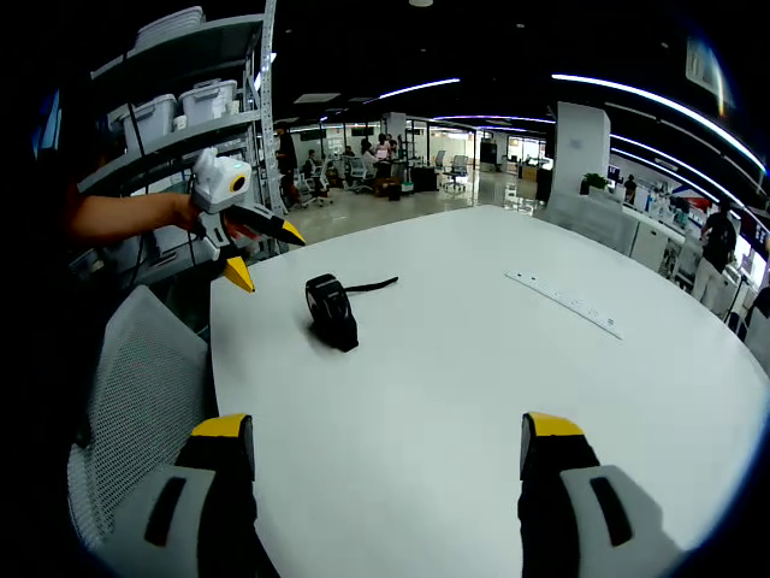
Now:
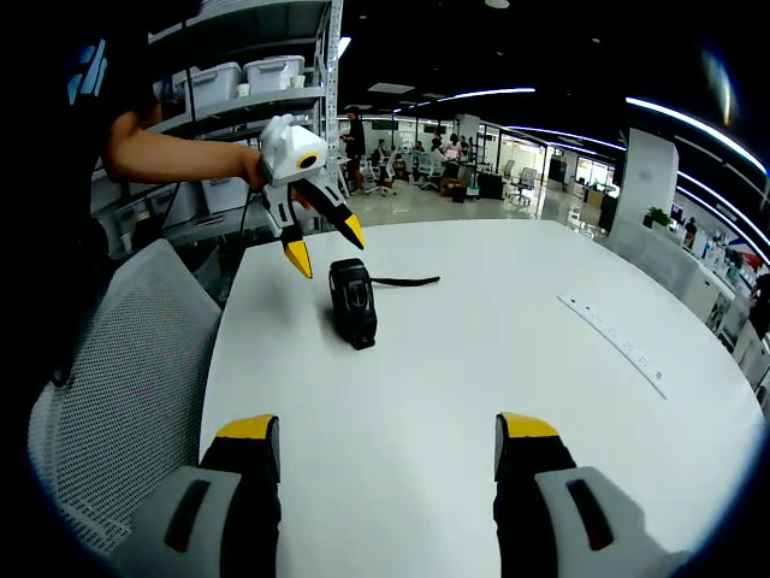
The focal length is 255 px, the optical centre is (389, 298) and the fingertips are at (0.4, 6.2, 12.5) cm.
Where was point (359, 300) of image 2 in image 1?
[340, 309]
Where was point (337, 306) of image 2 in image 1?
[318, 318]
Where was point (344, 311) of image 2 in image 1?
[326, 321]
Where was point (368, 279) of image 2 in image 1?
[343, 290]
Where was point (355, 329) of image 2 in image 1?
[338, 335]
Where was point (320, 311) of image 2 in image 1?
[301, 325]
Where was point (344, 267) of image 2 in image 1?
[320, 283]
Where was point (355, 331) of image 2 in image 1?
[338, 337]
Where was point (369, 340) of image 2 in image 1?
[353, 341]
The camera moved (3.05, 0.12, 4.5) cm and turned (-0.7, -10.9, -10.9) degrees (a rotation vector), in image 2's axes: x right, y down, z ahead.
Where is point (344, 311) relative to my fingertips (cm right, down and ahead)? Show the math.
Same point in image 1: (326, 321)
Lens distortion: small
Without the rotation = (326, 321) rotated by (0.7, 10.9, 10.9) degrees = (373, 310)
Disparity in x = 373 - 344 = 29 px
Pixels from centre = 373 - 389 = -16 px
Depth = (focal length * move right - pixels from centre * move ahead) / disparity = (255 * 3.05 - (-16) * 4.5) / 29 = (777.75 - (-72)) / 29 = 849.75 / 29 = 29.3 cm
Right of the camera = (x - centre x) * depth / focal length = (344 - 389) * 29.3 / 255 = -5.2 cm
Down from the camera = (y - centre y) * depth / focal length = (311 - 298) * 29.3 / 255 = 1.5 cm
From the fingertips = (right, down, depth) - fingertips = (-5.2, 1.5, 29.3) - (0.4, 6.2, 12.5) = (-5.6, -4.7, 16.8) cm
Would closing now pinch that exact spot? no
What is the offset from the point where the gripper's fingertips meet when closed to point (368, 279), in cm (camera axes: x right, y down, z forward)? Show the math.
Same point in image 1: (343, 290)
Lens distortion: small
Without the rotation = (343, 290) rotated by (0.7, 10.9, 10.9) degrees = (394, 283)
Disparity in x = 394 - 368 = 26 px
Pixels from centre = 394 - 389 = 5 px
Depth = (focal length * move right - pixels from centre * move ahead) / disparity = (255 * 3.05 - 5 * 4.5) / 26 = (777.75 - 22.5) / 26 = 755.25 / 26 = 29.0 cm
Right of the camera = (x - centre x) * depth / focal length = (368 - 389) * 29.0 / 255 = -2.4 cm
Down from the camera = (y - centre y) * depth / focal length = (279 - 298) * 29.0 / 255 = -2.2 cm
From the fingertips = (right, down, depth) - fingertips = (-2.4, -2.2, 29.0) - (0.4, 6.2, 12.5) = (-2.8, -8.4, 16.5) cm
Would closing now pinch that exact spot? no
